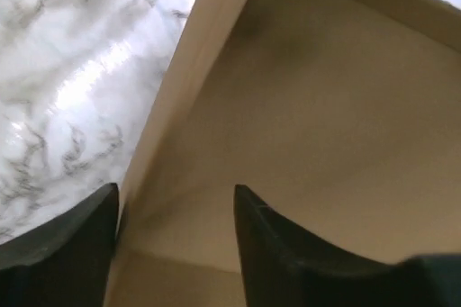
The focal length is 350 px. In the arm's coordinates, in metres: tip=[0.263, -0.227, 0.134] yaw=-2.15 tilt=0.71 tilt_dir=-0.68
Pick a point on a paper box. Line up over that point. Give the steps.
Paper box: at (319, 88)
Spot straight below the gripper: (168, 146)
Error right in the picture: about 0.082 m
Error up in the picture: about 0.042 m
Picture right, in the arm's axes = (cos(yaw), sin(yaw)) = (cos(-2.15), sin(-2.15)) = (-0.547, -0.837)
Picture up, in the arm's axes = (-sin(yaw), cos(yaw)) = (0.837, -0.547)
Move = error right * picture right + error up * picture up = 0.082 * (-0.547, -0.837) + 0.042 * (0.837, -0.547) = (-0.010, -0.092) m
Goal = tip + move = (0.263, -0.227) + (-0.010, -0.092) = (0.253, -0.319) m
Length of the move = sqrt((-0.010)^2 + (-0.092)^2) = 0.093 m
Lined up already (within 0.02 m)? 0.093 >= 0.02, so no
